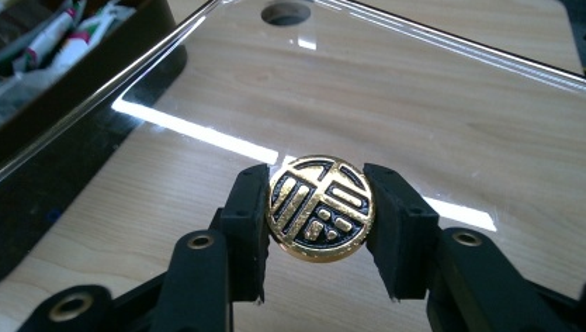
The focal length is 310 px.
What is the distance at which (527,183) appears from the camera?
18.4 cm

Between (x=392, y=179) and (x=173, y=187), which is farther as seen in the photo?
(x=173, y=187)

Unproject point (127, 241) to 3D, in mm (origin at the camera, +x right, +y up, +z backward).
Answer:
(-97, -44, -176)

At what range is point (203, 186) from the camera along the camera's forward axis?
19.4cm

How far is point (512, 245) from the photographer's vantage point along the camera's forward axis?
6.44 inches

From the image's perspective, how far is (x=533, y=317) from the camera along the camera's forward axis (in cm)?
4.7

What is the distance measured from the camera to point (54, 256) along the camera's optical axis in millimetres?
173

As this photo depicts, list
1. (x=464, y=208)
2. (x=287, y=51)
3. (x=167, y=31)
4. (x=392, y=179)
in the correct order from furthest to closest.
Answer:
(x=287, y=51), (x=167, y=31), (x=464, y=208), (x=392, y=179)

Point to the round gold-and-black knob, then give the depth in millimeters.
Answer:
(319, 208), 89 millimeters

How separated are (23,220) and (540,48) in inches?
15.16

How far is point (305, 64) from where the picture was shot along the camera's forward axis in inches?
10.13

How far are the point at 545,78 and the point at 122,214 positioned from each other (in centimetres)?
31.6

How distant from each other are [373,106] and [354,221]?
0.516 ft

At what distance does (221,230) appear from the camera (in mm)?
71

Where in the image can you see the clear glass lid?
(427, 87)

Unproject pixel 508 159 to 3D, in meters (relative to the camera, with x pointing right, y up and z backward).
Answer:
(0.136, 0.004, -0.194)

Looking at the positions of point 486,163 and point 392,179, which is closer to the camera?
point 392,179

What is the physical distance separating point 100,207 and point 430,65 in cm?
26.3

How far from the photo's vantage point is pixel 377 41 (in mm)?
269
